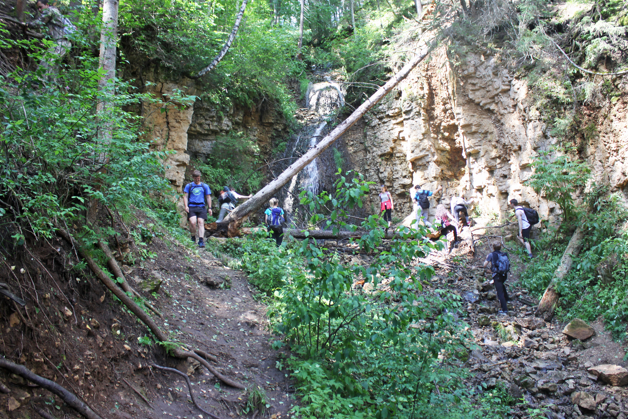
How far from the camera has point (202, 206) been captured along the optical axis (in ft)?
27.8

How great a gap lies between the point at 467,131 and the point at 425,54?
2993 mm

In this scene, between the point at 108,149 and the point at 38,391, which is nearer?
the point at 38,391

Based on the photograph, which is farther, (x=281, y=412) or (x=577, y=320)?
(x=577, y=320)

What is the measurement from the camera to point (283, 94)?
15269mm

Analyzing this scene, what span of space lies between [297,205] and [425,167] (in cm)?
515

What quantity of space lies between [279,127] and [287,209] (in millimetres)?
3940

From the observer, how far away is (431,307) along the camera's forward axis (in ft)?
14.2

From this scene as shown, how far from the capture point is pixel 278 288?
703 centimetres

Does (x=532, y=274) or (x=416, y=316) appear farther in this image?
(x=532, y=274)

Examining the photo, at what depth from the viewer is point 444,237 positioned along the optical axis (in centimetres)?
1087

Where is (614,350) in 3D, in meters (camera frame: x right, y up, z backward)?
(4.70, -2.20, -5.88)

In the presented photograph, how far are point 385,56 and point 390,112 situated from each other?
234cm

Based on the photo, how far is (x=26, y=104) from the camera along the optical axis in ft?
11.0

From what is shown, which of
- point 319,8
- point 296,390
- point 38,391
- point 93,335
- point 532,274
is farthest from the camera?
point 319,8

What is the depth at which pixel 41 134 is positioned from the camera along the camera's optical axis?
3168mm

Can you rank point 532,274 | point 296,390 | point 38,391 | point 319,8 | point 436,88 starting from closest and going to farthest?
point 38,391
point 296,390
point 532,274
point 436,88
point 319,8

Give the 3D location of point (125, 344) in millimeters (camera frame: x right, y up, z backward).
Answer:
(-1844, -1317, -3815)

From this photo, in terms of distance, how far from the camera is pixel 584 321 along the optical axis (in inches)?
261

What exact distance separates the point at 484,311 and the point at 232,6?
11.9 meters

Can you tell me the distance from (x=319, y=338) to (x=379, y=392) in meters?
1.13

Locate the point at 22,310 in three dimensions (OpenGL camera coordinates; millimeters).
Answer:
(-2246, -774, -3026)

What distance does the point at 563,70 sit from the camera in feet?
31.5
